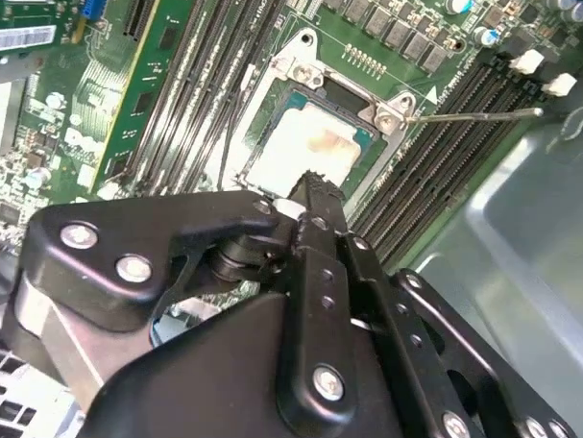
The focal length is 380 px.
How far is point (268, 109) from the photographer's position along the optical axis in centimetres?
18.5

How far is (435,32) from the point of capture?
16.9 centimetres

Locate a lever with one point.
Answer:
(473, 115)

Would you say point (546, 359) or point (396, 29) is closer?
point (546, 359)

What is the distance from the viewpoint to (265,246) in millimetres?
108

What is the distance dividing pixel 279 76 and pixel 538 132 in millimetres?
132

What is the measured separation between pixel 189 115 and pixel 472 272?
159 millimetres

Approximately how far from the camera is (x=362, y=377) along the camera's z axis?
0.251ft

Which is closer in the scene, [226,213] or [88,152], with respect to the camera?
[226,213]

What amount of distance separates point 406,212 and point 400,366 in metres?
0.146

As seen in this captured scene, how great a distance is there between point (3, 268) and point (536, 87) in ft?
1.034

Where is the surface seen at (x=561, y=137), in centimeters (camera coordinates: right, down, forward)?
(12.7, -3.8, 17.8)

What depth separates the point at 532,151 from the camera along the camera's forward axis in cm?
19.1

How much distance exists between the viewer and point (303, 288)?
0.270 feet

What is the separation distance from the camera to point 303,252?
0.325 ft

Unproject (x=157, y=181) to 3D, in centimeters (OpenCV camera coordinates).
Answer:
(-7.0, -2.0, 20.0)

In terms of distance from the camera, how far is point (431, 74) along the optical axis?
7.03 inches

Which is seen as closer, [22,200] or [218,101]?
[218,101]

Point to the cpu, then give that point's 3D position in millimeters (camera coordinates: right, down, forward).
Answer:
(305, 146), at (7, -36, 187)
